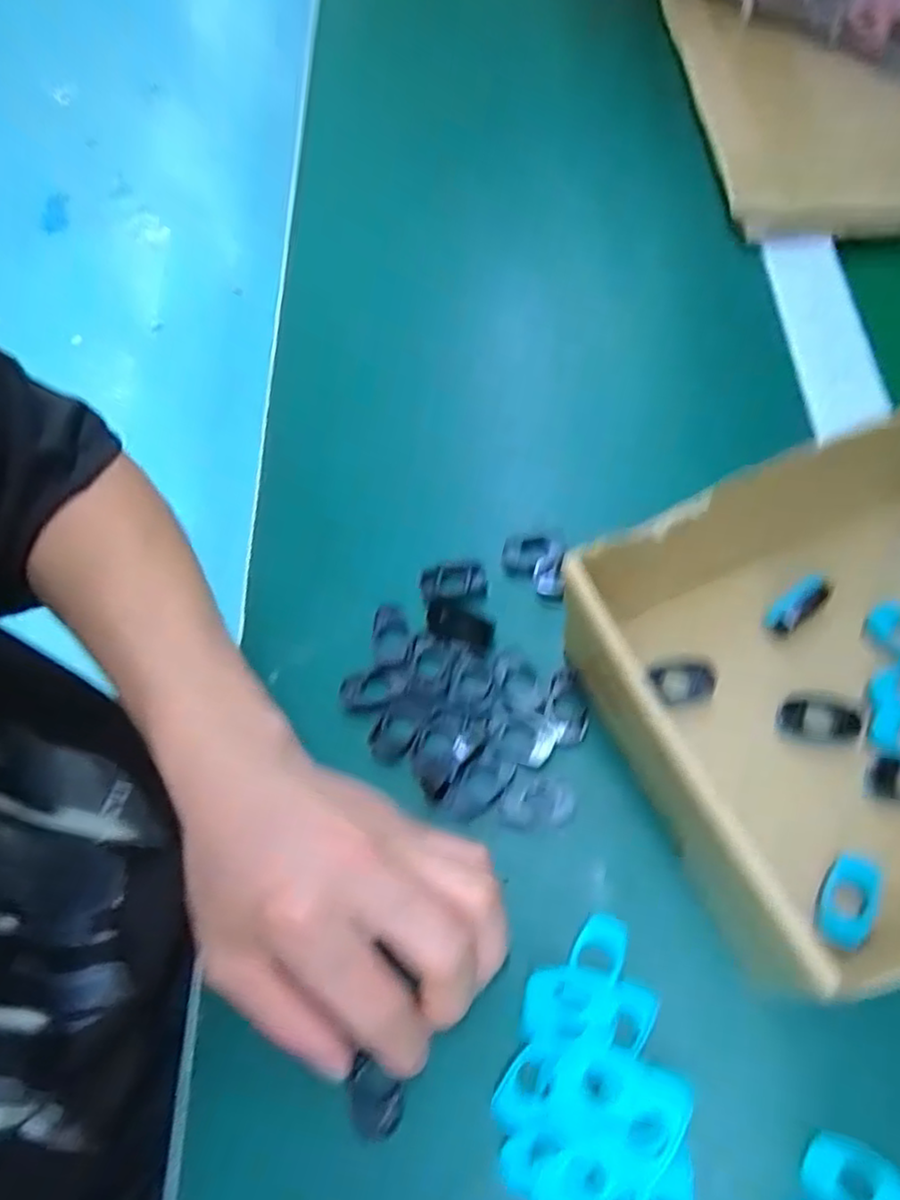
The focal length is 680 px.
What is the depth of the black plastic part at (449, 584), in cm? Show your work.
Endpoints: (419, 585), (487, 578)
Actual span ≈ 3.3 cm
Span in the image = √((487 − 419)² + (585 − 578)²) = 68 px
Distance from the camera = focal length × actual span ÷ span in the image = 680 × 3.3 ÷ 68 = 33.0 cm
